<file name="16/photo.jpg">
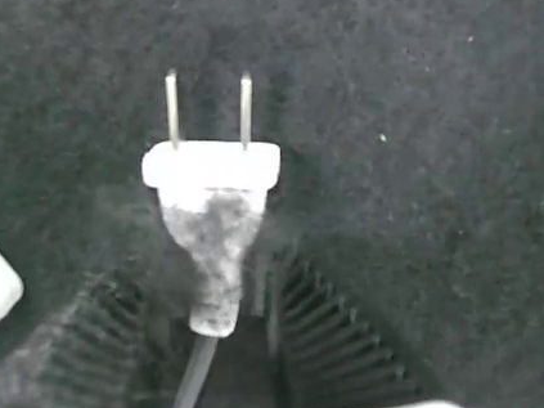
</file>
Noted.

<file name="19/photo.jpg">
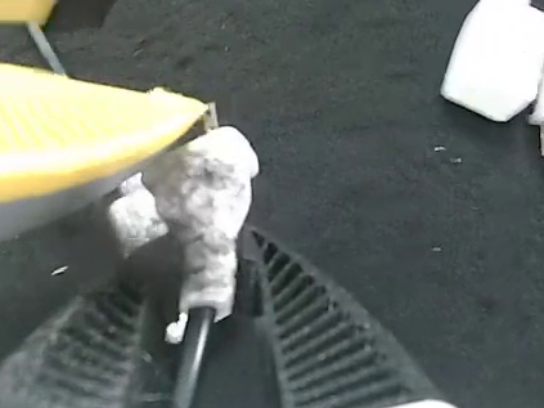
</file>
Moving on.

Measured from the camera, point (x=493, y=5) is 244 millimeters away.
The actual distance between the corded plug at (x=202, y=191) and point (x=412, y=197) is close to 133 millimeters.
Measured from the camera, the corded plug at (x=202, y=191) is 116 millimeters away.
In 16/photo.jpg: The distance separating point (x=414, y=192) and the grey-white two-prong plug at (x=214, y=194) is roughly 41 millimeters.
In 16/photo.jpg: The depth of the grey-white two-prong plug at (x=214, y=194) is 108 millimeters.
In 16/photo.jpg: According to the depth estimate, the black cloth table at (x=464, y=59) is 111 millimeters from the camera.
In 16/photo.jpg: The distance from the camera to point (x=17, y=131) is 111 millimeters.
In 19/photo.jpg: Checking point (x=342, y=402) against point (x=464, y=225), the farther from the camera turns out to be point (x=464, y=225).
